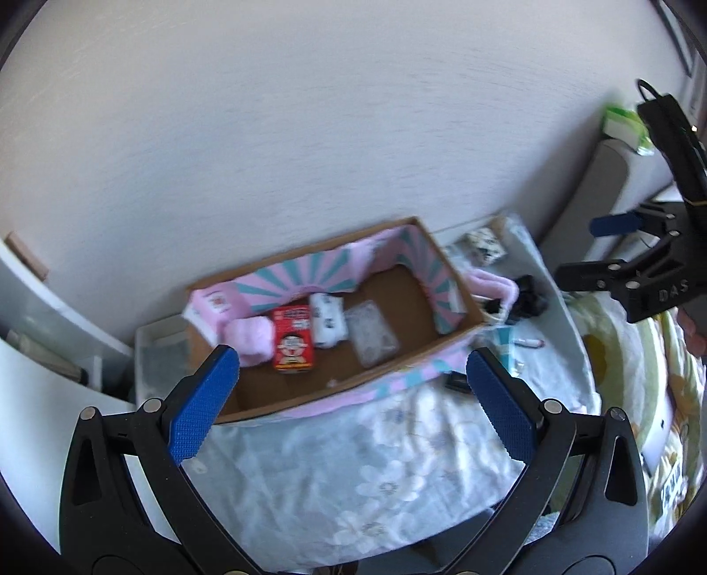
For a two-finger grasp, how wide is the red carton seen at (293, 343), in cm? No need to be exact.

5

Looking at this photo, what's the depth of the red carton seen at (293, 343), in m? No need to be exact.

0.34

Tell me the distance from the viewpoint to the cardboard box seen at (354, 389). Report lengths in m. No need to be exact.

0.26

